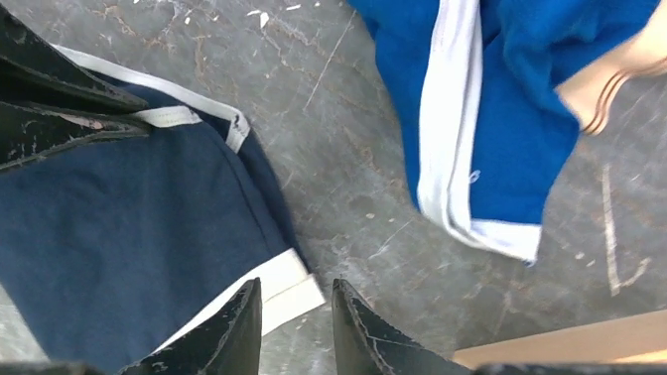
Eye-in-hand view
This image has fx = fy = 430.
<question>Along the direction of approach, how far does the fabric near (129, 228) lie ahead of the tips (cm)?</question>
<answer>6.6 cm forward.</answer>
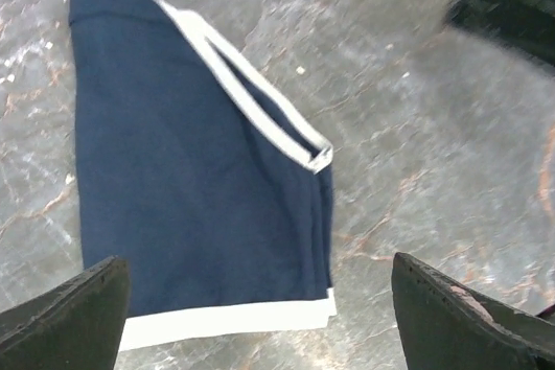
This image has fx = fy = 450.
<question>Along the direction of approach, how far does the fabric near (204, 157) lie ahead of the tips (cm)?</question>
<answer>12.4 cm forward.</answer>
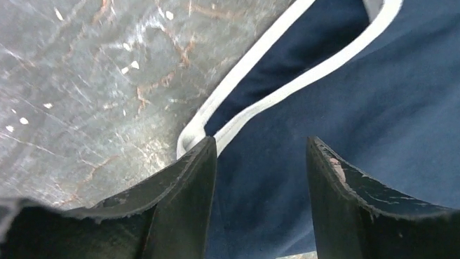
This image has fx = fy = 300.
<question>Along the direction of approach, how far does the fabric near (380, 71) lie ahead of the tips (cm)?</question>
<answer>4.3 cm forward.</answer>
